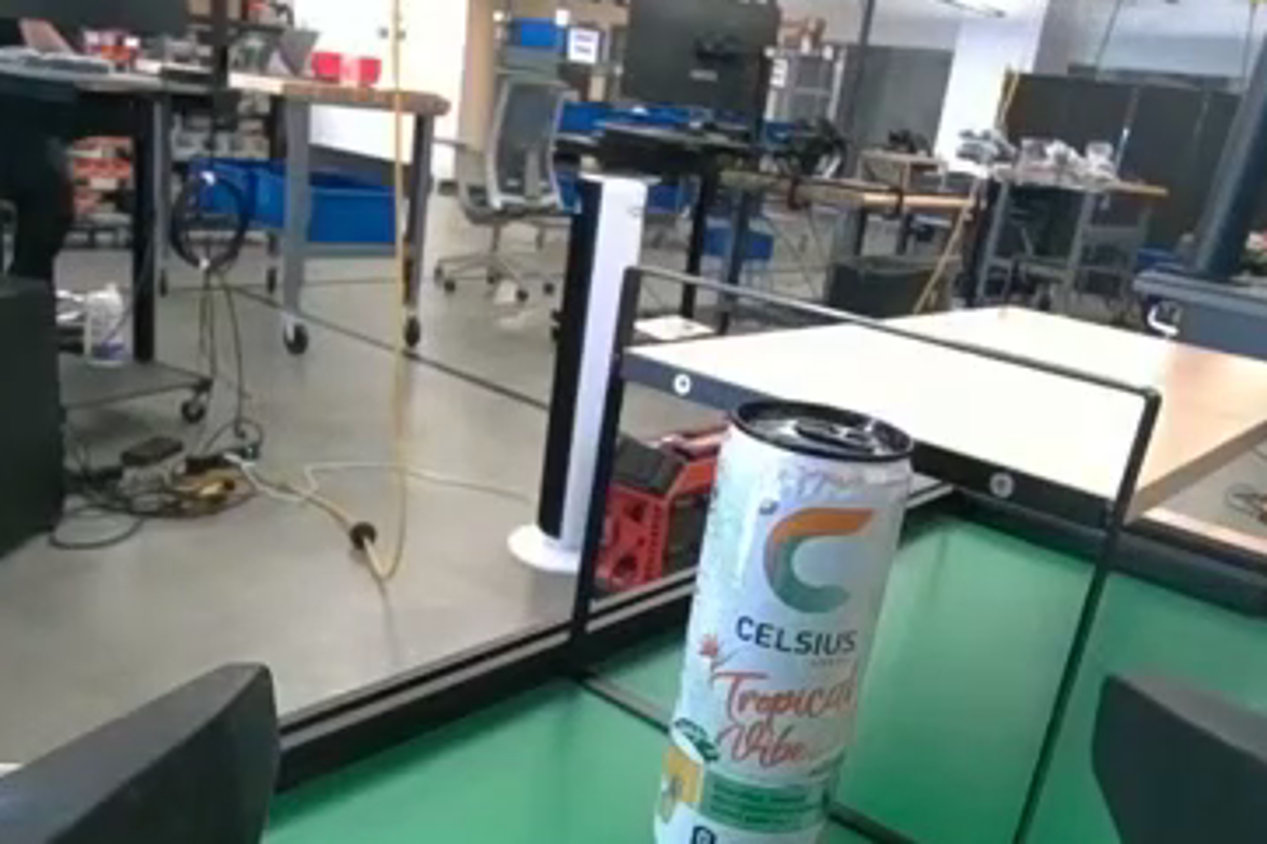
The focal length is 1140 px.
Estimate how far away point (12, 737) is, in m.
1.756
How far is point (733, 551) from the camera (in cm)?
33.3
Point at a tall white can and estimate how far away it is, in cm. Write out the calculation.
Location: (771, 649)
Edge pixels: (688, 633), (866, 670)
Apparent span = sqrt((866 - 688)^2 + (670 - 633)^2) = 182 px
True span ≈ 5.5 cm
Distance = focal length * true span / apparent span = 1140 * 5.5 / 182 = 34.5 cm
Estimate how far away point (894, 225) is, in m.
3.968
